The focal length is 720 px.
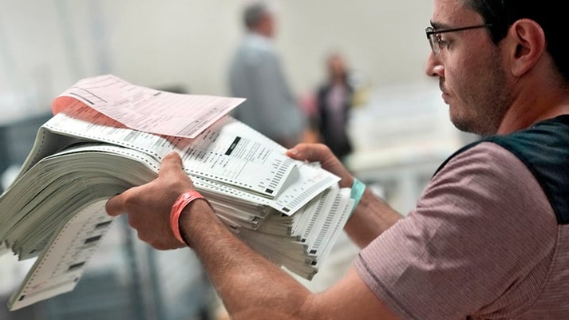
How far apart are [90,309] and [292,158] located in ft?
6.99

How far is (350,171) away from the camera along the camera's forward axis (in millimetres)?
1254

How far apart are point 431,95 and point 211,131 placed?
2.53 metres

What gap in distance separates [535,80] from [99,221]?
65 cm

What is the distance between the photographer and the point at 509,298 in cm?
82

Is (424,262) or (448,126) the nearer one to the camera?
(424,262)

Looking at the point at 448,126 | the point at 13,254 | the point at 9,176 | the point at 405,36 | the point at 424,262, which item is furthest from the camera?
the point at 405,36

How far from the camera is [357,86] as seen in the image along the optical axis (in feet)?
16.1

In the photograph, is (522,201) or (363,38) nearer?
(522,201)

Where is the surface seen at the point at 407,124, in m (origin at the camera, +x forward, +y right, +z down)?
(3.45, 0.59, -0.17)

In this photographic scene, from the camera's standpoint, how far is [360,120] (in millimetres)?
3726

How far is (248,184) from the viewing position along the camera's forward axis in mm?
916

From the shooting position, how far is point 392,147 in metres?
3.50

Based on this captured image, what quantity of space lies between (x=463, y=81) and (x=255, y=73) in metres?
2.56

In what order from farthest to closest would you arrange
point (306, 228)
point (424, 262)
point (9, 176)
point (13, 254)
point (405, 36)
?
point (405, 36)
point (9, 176)
point (13, 254)
point (306, 228)
point (424, 262)

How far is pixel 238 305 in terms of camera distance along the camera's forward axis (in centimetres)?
86

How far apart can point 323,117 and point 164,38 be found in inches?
73.0

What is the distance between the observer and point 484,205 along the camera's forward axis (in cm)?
79

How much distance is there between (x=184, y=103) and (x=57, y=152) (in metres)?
0.20

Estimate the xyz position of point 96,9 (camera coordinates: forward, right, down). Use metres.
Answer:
(4.26, -1.12, -0.90)

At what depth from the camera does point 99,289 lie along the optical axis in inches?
113

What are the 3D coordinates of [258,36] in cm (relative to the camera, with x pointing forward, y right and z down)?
(413, -15, -71)

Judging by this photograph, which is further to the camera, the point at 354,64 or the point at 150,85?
the point at 354,64
